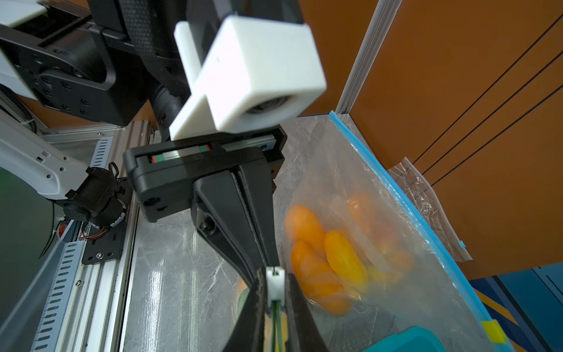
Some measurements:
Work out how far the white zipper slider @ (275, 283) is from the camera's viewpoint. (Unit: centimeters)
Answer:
It's about 9.0 centimeters away.
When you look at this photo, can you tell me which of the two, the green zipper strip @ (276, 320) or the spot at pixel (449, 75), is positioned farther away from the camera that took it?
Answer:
The more distant is the spot at pixel (449, 75).
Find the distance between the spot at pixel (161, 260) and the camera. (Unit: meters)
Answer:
Its depth is about 0.433 meters.
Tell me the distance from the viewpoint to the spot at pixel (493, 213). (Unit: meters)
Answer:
It's roughly 0.399 meters from the lens.
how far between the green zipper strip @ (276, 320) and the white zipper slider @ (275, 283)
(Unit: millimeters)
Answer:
Roughly 13 millimeters.
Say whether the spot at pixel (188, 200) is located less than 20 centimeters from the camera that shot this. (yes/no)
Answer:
yes
